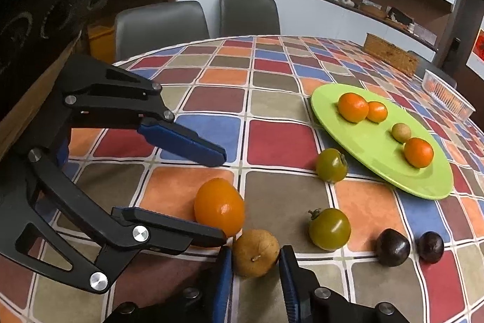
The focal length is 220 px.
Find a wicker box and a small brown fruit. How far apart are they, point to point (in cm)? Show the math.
Wicker box: pixel (376, 47), depth ≈ 65.9 cm
Small brown fruit: pixel (255, 250), depth ≈ 10.5 cm
Difference in the image plane ≈ 82.6 cm
Depth difference = 65.9 - 10.5 = 55.4 cm
Distance = √(difference in the image plane² + depth difference²) = √(82.6² + 55.4²) = 99.5 cm
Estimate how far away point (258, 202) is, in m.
0.16
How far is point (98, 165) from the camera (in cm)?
15.7
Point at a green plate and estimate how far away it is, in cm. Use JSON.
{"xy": [371, 142], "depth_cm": 22.4}
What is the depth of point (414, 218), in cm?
16.8
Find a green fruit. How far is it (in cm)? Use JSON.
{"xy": [330, 226], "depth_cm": 12.6}
